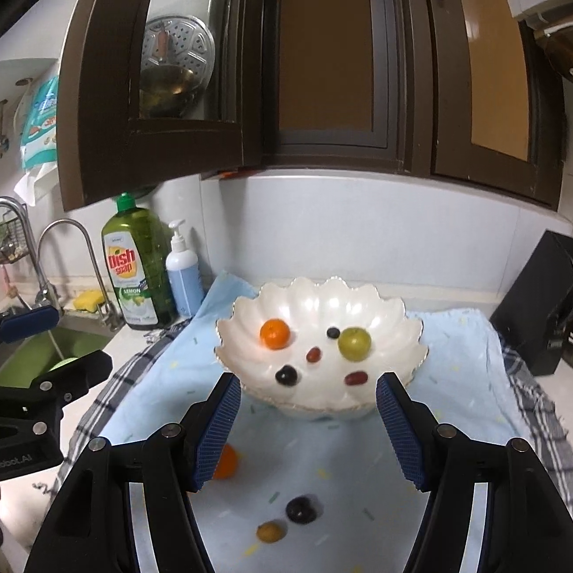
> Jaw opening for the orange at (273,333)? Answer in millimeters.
To fit around the orange at (273,333), the fingers should spread 46 mm.
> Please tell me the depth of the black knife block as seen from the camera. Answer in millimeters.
The camera depth at the black knife block is 352 mm.
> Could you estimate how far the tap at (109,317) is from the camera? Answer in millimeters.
The distance between the lens and the tap at (109,317) is 461 mm.
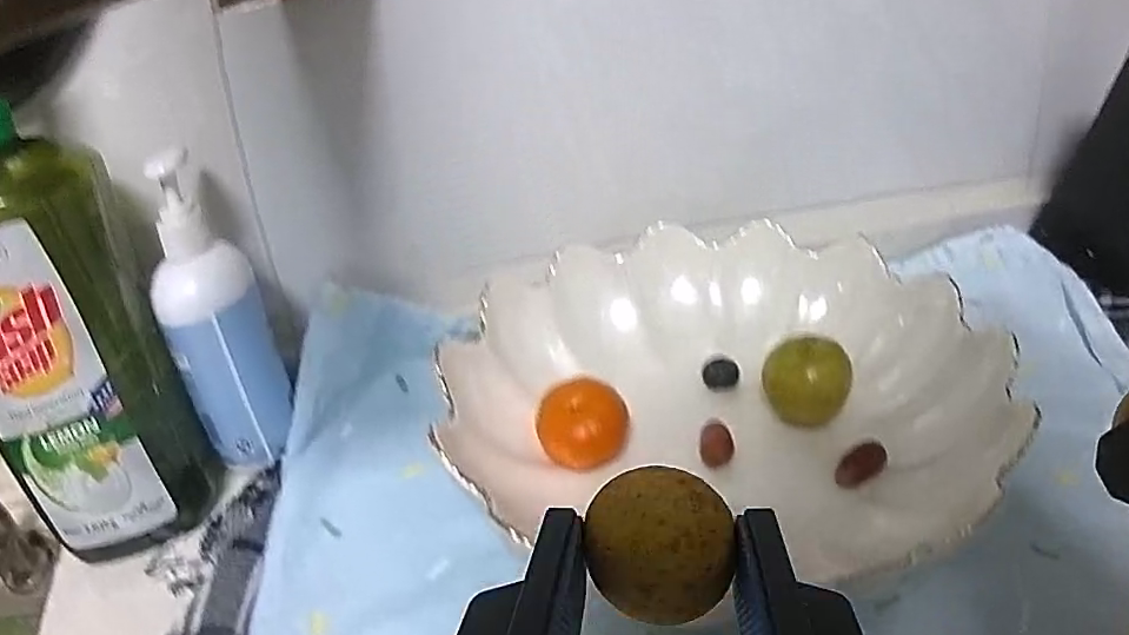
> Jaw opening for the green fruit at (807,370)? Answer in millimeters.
To fit around the green fruit at (807,370), the fingers should spread 47 mm.
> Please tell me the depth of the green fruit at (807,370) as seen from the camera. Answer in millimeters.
The camera depth at the green fruit at (807,370) is 363 mm.
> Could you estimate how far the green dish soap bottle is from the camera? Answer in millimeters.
The distance between the lens and the green dish soap bottle is 245 mm.
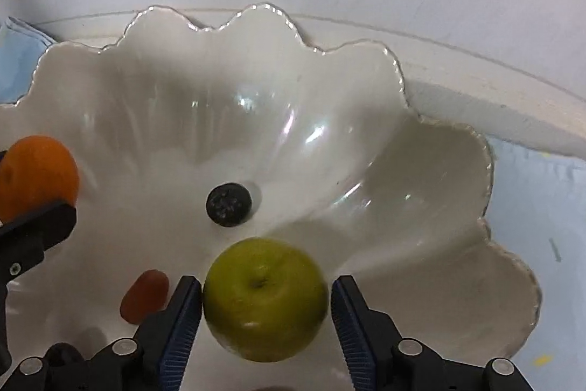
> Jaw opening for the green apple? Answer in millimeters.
To fit around the green apple, the fingers should spread 40 mm.
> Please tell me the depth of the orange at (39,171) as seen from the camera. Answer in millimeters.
The camera depth at the orange at (39,171) is 114 mm.
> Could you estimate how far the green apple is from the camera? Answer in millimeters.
The distance between the lens and the green apple is 95 mm.
